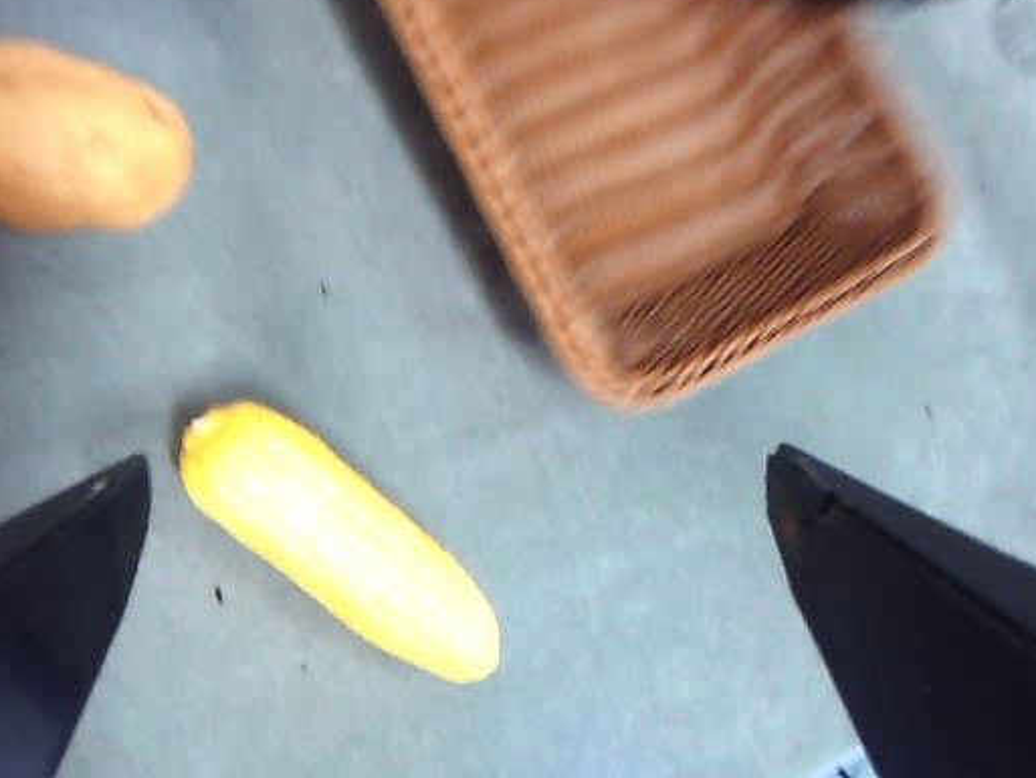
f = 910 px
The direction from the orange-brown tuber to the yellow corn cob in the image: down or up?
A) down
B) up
A
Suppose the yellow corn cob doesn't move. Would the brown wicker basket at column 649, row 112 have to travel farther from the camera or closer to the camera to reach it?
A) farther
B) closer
B
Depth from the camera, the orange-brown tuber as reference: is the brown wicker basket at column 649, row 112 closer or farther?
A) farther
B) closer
A
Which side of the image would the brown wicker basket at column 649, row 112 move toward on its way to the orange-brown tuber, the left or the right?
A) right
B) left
B
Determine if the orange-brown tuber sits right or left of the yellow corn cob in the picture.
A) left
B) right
A
